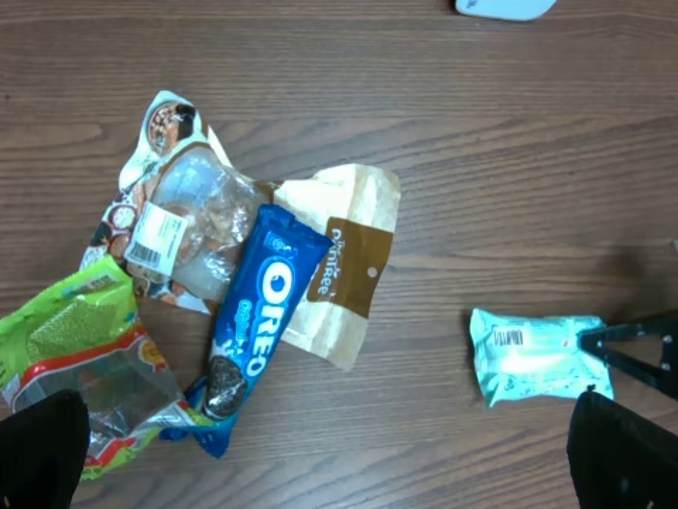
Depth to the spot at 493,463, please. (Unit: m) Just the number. 0.411
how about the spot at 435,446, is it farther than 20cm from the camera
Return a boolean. true
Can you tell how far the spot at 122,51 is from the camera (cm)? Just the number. 36.8
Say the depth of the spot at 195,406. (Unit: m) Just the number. 0.326
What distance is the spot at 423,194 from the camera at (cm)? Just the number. 41.1
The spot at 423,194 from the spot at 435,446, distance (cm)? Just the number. 22.1
